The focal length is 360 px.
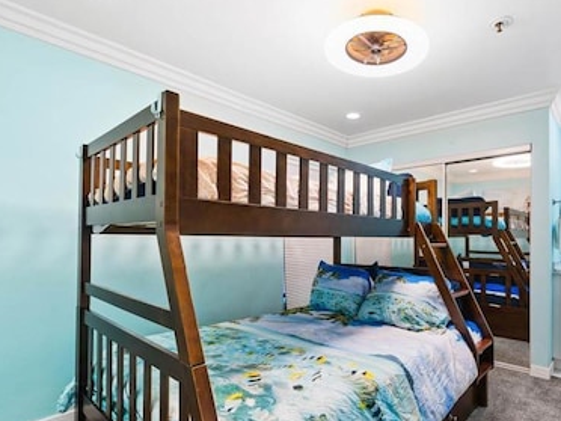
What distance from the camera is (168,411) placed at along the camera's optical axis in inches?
47.2

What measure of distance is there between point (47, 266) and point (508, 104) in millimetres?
3673

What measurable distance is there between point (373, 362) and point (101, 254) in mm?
1930

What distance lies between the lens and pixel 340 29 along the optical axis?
1.83 meters

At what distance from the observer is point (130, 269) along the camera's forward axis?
9.11ft

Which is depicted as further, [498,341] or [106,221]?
[498,341]

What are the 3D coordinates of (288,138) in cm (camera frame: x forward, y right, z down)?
(391, 14, -74)

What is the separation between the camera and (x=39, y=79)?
2.56m

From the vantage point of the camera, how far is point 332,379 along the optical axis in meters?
1.49

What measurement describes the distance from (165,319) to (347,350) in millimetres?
1044

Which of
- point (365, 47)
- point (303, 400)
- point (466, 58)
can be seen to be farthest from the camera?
point (466, 58)

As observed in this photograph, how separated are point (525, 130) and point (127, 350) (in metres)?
3.31

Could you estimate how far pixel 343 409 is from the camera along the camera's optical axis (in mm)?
1316

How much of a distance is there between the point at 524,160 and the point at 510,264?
100 cm

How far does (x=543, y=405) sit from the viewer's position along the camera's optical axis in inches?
85.2

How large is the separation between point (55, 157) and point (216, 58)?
47.8 inches

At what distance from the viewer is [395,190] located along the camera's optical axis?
90.7 inches

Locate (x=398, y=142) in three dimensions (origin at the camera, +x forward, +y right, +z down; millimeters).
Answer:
(3943, 1360, -752)

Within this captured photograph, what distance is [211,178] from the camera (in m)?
1.53

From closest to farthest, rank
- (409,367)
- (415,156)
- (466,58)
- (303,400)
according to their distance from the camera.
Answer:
(303,400), (409,367), (466,58), (415,156)

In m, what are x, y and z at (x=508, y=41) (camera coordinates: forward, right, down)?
(2.16, 1.47, -1.08)

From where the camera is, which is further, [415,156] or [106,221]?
[415,156]

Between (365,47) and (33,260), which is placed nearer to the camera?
(365,47)
